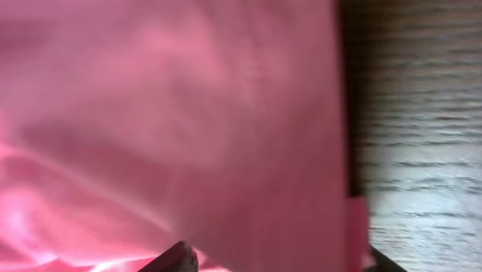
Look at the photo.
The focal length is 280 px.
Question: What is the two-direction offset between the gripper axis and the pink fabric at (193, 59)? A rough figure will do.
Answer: 2 centimeters left, 6 centimeters up

